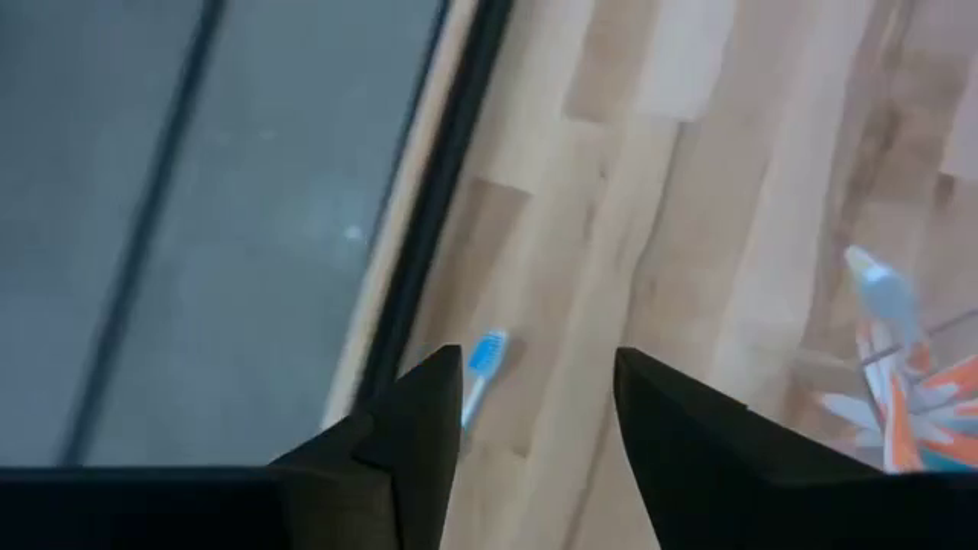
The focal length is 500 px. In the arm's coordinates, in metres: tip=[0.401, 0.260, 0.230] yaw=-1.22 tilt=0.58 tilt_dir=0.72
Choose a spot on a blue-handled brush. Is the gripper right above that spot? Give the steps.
Blue-handled brush: pixel (486, 356)
Spot straight below the gripper: (589, 369)
Gap right in the picture ≈ -0.063 m
Gap up in the picture ≈ 0.009 m
Picture right, in the arm's axes = (cos(yaw), sin(yaw)) = (cos(-1.22), sin(-1.22)) = (0.344, -0.939)
Picture up, in the arm's axes = (-sin(yaw), cos(yaw)) = (0.939, 0.344)
Move = gap right × picture right + gap up × picture up = -0.063 × (0.344, -0.939) + 0.009 × (0.939, 0.344) = (-0.013, 0.062) m
New position = tip + move = (0.401, 0.260) + (-0.013, 0.062) = (0.388, 0.322) m
Length of the move = √((-0.013)² + 0.062²) = 0.063 m
Lined up (within 0.02 m)? 0.063 ≥ 0.02, so no
